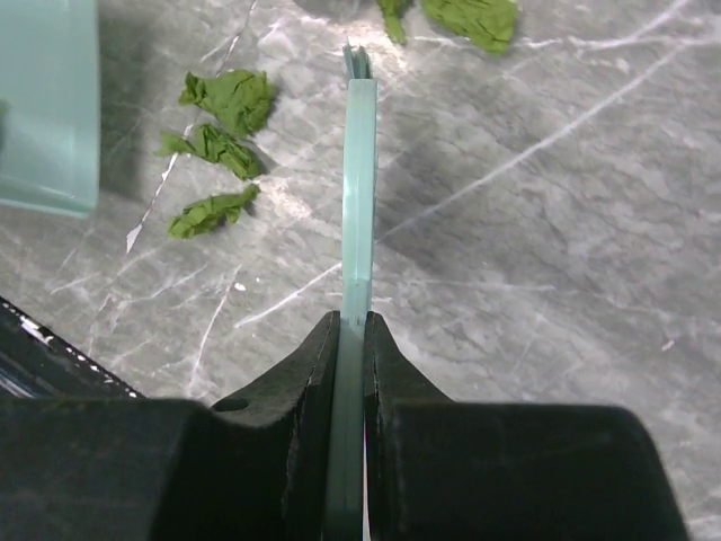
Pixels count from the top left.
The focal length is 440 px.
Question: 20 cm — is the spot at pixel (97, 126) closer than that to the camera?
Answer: No

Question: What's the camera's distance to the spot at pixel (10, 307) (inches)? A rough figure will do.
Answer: Roughly 14 in

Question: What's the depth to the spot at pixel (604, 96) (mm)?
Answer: Roughly 252 mm

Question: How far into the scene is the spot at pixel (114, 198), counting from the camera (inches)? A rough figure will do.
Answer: Roughly 12 in

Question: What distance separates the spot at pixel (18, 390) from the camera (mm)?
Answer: Roughly 374 mm

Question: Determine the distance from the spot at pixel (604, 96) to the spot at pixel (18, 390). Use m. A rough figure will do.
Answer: Roughly 0.50 m

